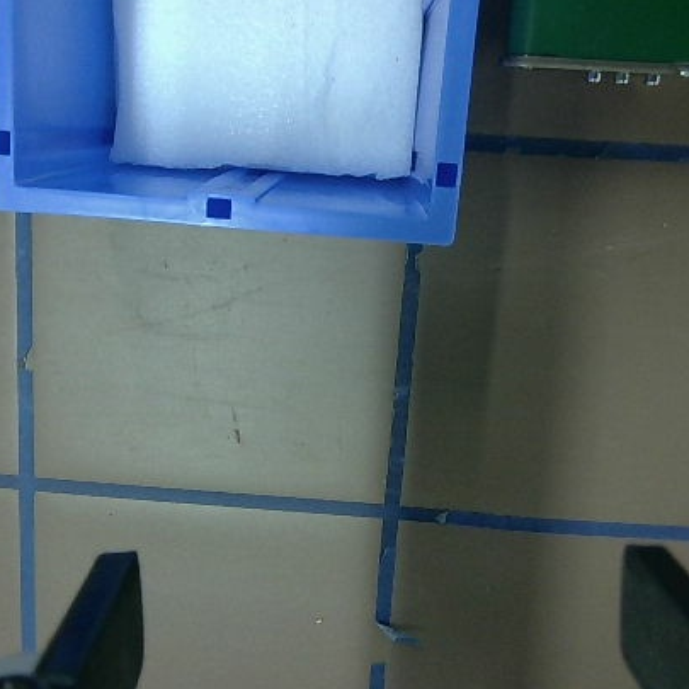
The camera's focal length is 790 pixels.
Which side would I find the blue bin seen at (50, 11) on relative to my fingers, left or right? Format: JSON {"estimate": "left"}
What vertical correction in the tool frame aligns the tool tip with the blue bin (cm)? Format: JSON Use signs: + is up. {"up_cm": 15.9}
What's the approach-axis offset to the blue bin from the fingertips (cm)? Format: JSON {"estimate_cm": 21.6}
